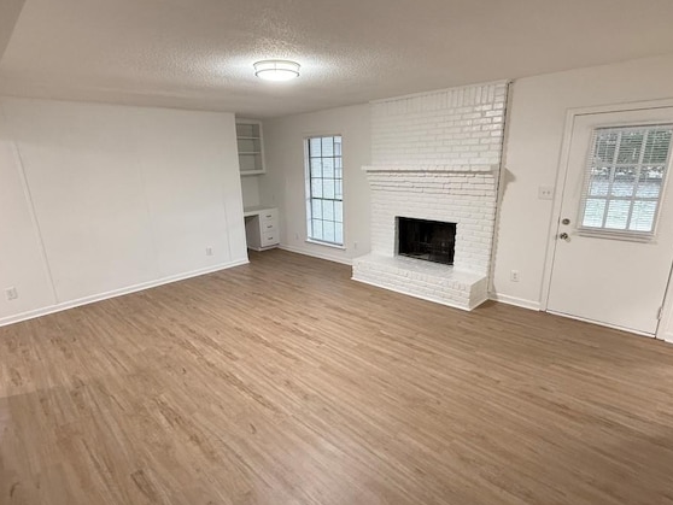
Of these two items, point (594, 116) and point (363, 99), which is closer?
point (594, 116)

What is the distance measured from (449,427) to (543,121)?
299 cm

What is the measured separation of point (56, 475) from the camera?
1.89 metres

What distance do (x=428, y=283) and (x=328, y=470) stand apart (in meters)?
2.68

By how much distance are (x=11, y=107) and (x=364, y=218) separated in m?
4.22

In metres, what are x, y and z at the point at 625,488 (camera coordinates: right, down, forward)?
(1.45, 1.19, 1.78)

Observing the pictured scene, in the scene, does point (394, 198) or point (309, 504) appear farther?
point (394, 198)

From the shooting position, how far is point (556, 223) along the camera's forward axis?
141 inches

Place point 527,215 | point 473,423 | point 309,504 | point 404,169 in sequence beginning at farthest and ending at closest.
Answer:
1. point 404,169
2. point 527,215
3. point 473,423
4. point 309,504

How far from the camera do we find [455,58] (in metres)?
2.77

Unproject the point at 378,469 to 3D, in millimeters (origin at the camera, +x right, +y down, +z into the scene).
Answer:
(225, 1184, 1906)

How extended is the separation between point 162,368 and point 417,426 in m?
2.08

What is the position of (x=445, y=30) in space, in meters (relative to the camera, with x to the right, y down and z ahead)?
(0.65, -1.32, 2.16)

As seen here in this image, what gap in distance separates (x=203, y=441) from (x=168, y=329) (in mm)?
1760

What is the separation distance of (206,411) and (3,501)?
104 cm

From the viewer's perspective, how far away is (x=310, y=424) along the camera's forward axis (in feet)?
7.38

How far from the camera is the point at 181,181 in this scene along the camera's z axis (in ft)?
16.2

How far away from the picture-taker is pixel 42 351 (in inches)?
126

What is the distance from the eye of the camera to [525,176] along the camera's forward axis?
3.71 metres

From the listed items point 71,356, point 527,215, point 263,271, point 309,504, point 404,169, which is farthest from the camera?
point 263,271

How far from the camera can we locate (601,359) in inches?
115

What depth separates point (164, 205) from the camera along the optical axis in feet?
15.9
